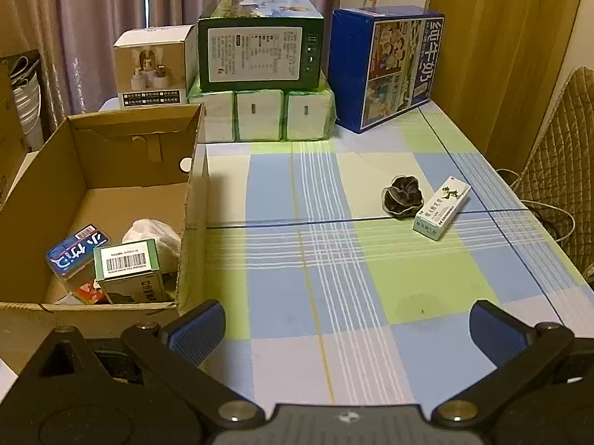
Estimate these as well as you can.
Euclidean the black scrunchie at (401,195)–the white medicine box at (442,207) - 0.06 m
the black scrunchie real width - 0.06 m
deeper object, the checked worktop vs the white medicine box - The white medicine box
